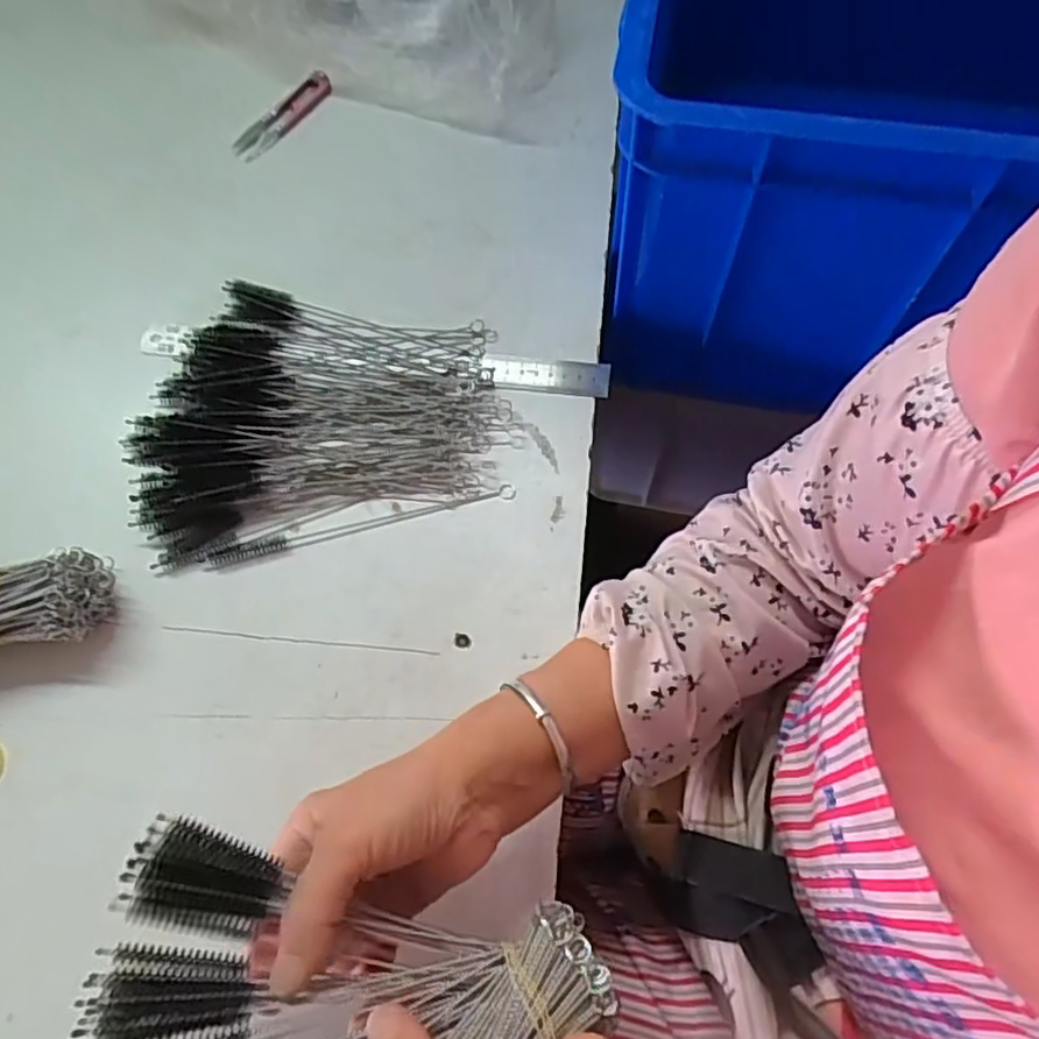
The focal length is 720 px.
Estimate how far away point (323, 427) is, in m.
0.454
